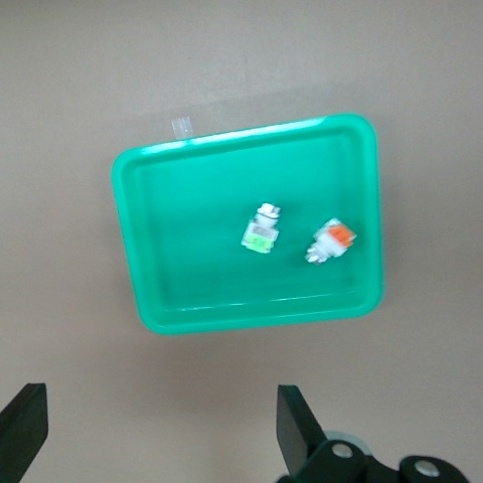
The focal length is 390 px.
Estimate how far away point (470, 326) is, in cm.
53.8
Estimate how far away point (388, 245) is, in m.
0.52
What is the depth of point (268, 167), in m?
0.51
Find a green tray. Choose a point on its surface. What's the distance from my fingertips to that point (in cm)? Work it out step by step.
Where the fingertips would meet: pixel (163, 393), depth ≈ 16.4 cm
Green tray: pixel (188, 195), depth ≈ 53.0 cm
Forward = object depth − fingertip depth = 53.0 − 16.4 = 36.6 cm
Right of the fingertips ≈ 1.1 cm
Down from the fingertips ≈ -13.0 cm
Distance = √(forward² + right² + down²) = √(36.6² + 1.1² + (-13.0)²) = 38.9 cm
